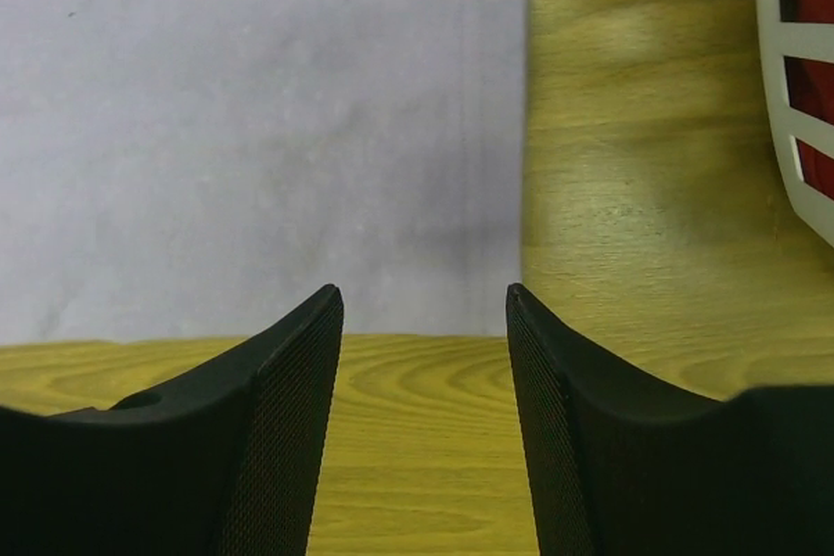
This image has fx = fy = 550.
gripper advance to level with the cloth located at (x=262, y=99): 70 millimetres
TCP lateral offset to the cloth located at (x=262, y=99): 54 millimetres left
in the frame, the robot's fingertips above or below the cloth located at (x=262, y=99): below
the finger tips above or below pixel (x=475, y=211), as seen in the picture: below
